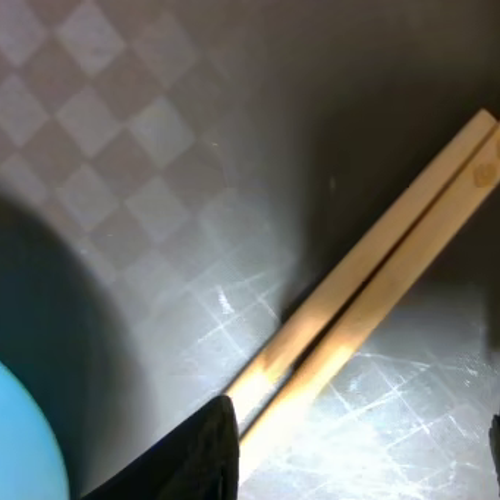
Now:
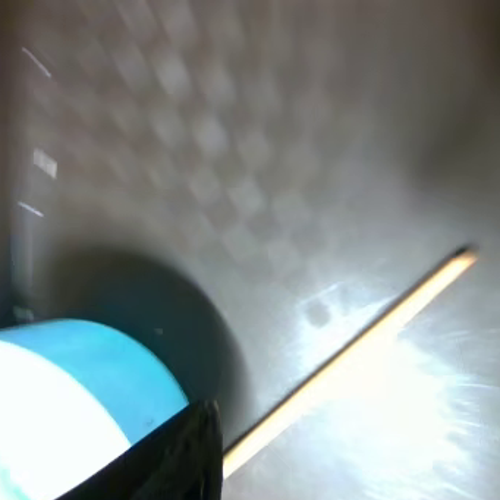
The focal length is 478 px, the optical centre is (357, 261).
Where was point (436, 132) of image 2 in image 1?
out of view
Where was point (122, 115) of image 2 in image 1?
out of view
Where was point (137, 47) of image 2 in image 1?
out of view
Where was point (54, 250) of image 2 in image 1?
out of view
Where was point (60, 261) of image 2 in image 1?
out of view
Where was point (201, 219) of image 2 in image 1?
[23, 90]
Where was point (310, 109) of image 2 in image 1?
out of view
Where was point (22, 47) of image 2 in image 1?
out of view
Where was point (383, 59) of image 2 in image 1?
out of view
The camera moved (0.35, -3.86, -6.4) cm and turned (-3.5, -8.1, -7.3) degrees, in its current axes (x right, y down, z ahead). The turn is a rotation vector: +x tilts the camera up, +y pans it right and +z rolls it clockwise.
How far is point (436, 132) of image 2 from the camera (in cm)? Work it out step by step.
Same point in image 1: out of view, so can't triangulate
Depth ≈ 15.0 cm
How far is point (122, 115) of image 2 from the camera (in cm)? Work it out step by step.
Same point in image 1: out of view, so can't triangulate
Depth ≈ 17.6 cm
